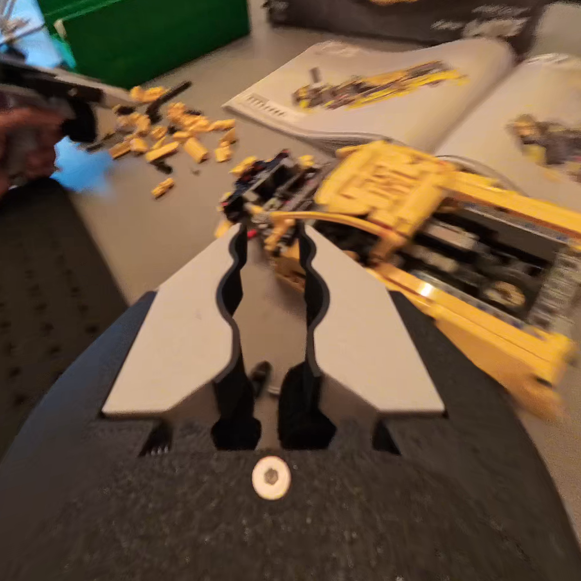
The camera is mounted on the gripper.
Euclidean the yellow car model seen at 430,250–pixel 333,107 (centimetres): 23.1
pixel 333,107 camera distance (centimetres): 33.5
more distant of pixel 96,35 / the yellow car model seen at 430,250: pixel 96,35
